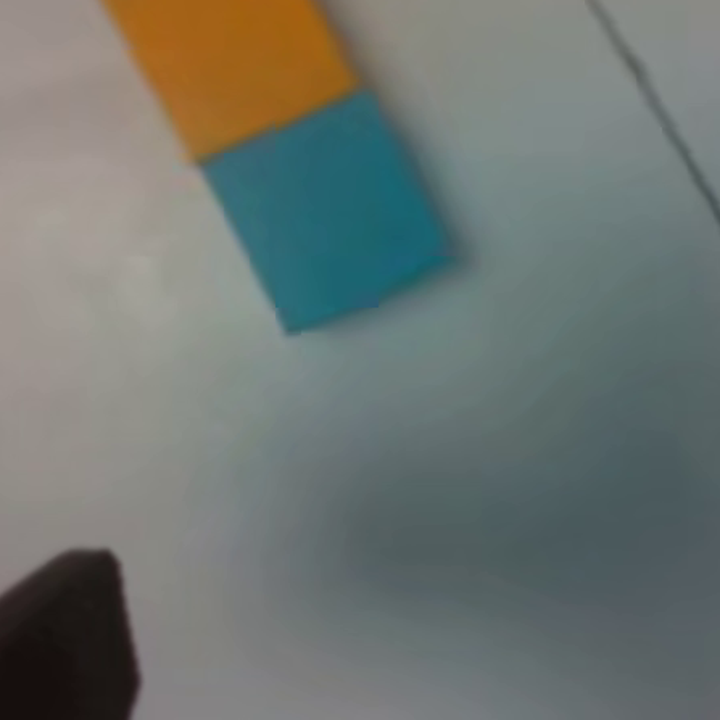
* **the cyan block located at <322, 195> offset from the jaw tips along pointing direction:** 4.3 inches
* **offset from gripper axis to the cyan block located at <322, 195>:** 1.5 inches left and 0.9 inches up
